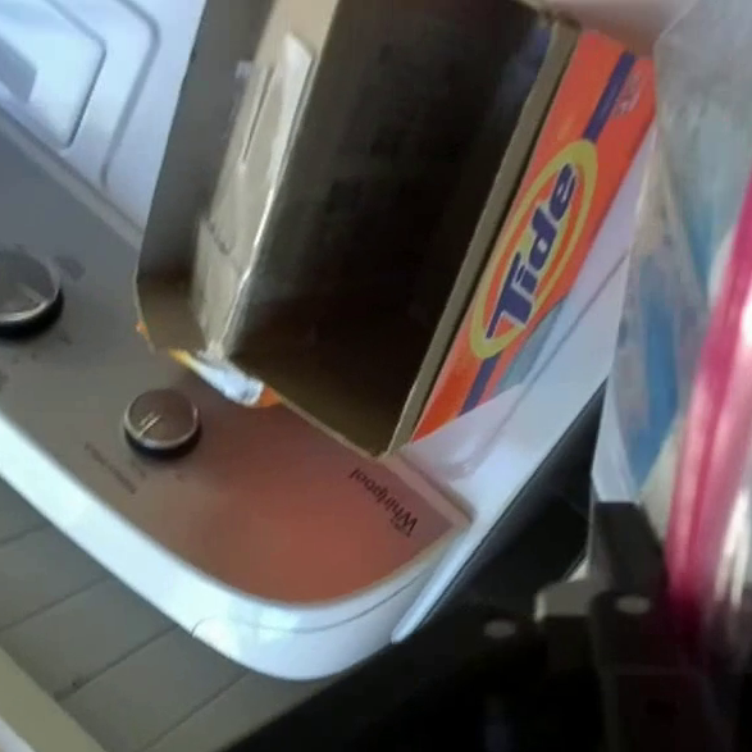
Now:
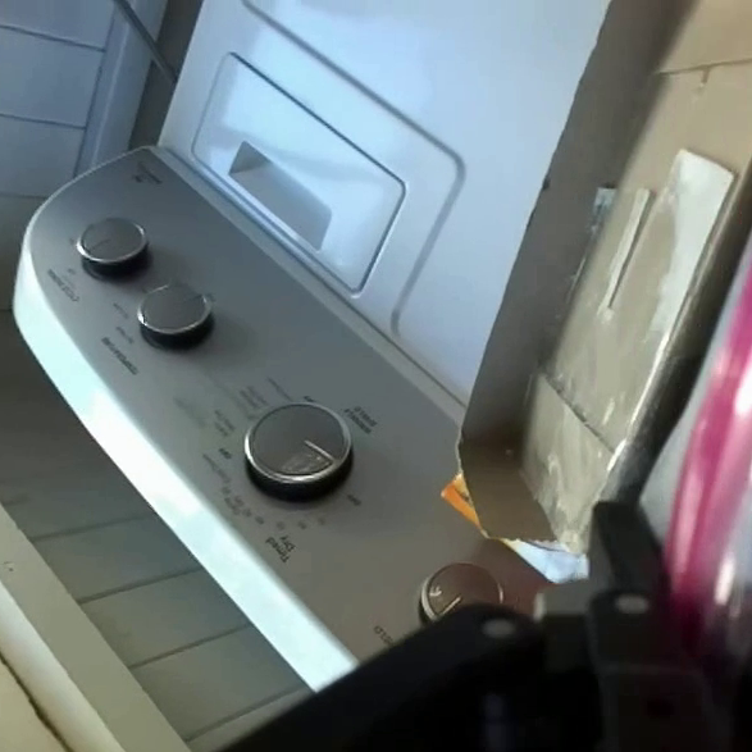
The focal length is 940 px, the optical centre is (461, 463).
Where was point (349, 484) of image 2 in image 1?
[59, 325]
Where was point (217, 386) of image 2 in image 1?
out of view
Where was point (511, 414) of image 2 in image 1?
[180, 252]
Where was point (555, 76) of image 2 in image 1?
out of view
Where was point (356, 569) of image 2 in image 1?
[68, 397]
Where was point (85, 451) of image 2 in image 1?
out of view
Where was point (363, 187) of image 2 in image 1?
[66, 44]
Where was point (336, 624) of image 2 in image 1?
[49, 443]
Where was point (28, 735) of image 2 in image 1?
out of view
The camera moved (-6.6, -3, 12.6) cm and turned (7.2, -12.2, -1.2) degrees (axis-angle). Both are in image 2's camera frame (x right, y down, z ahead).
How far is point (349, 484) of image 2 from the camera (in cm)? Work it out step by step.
Match in image 1: (59, 325)
Lens distortion: small
Without the rotation = (59, 325) rotated by (-7.2, 12.2, 1.2) degrees = (284, 444)
Shift in x = 284 - 349 = -65 px
Pixels from centre = 284 - 461 = -177 px
Depth = (focal length × move right - pixels from centre × move ahead) / shift = (940 × (-6.6) - (-177) × 12.6) / (-65) = (-6204 - (-2230.2)) / (-65) = -3973.8 / (-65) = 61.1 cm
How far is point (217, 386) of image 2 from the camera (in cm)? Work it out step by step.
Match in image 1: out of view, so can't triangulate
Depth ≈ 64.8 cm
